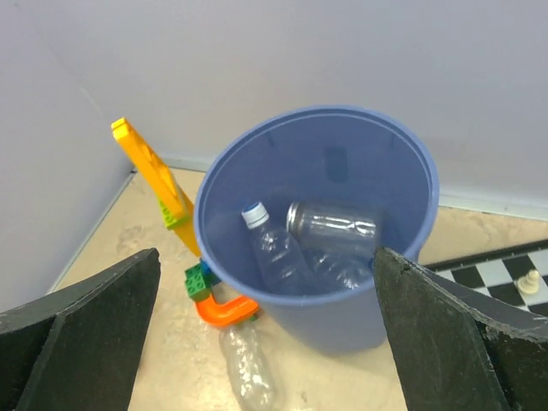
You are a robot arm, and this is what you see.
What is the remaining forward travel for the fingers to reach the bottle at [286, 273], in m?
0.182
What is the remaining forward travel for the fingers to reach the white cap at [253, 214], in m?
0.236
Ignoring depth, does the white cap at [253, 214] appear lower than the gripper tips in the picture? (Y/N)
N
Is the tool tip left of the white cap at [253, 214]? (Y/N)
N
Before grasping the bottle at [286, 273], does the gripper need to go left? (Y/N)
N
